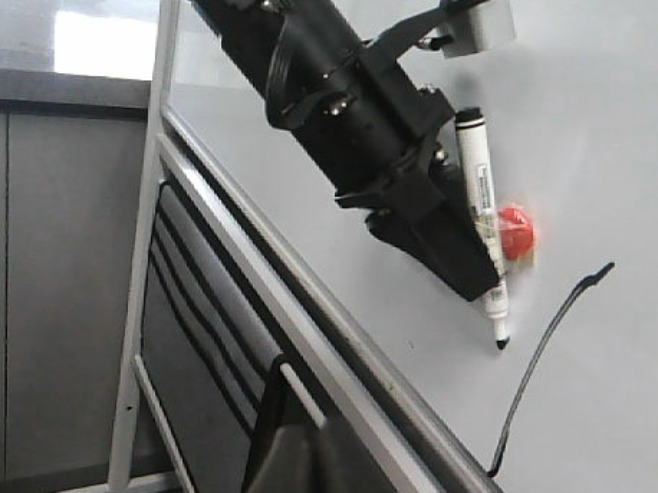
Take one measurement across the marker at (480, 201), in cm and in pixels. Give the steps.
Real size ≈ 13.5 cm
Edge pixels: (467, 110), (502, 349)
Apparent size = √((502 - 467)² + (349 - 110)²) = 242 px
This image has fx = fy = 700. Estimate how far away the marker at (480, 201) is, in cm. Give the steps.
Depth = focal length · real size / apparent size = 700 · 13.5 / 242 = 39.0 cm
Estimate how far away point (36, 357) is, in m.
1.15
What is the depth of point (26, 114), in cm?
94.0
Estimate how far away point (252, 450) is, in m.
0.73
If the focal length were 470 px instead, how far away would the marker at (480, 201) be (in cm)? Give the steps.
Depth = focal length · real size / apparent size = 470 · 13.5 / 242 = 26.2 cm
